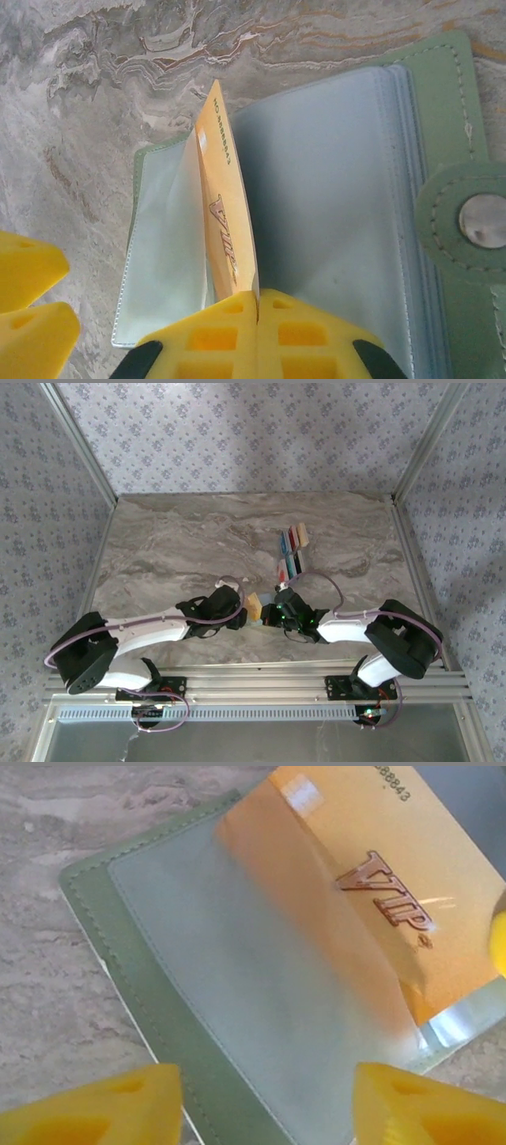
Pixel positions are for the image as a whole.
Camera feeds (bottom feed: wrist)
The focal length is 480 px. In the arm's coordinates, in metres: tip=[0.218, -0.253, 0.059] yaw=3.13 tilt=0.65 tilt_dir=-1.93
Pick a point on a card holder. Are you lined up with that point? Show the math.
Card holder: at (134, 977)
Where the gripper would land, going straight down: (226, 1056)
Error right in the image ≈ -0.026 m
Error up in the image ≈ 0.023 m
Image right, in the arm's axes = (cos(yaw), sin(yaw)) = (cos(3.13), sin(3.13)) = (-1.000, 0.012)
Image up, in the arm's axes = (-sin(yaw), cos(yaw)) = (-0.012, -1.000)
Move = error right × image right + error up × image up = -0.026 × (-1.000, 0.012) + 0.023 × (-0.012, -1.000) = (0.026, -0.023) m
Goal = tip + move = (0.218, -0.253) + (0.026, -0.023) = (0.244, -0.276) m
Distance to move = √(0.026² + (-0.023)²) = 0.035 m
Lined up (within 0.02 m)? 0.035 ≥ 0.02, so no
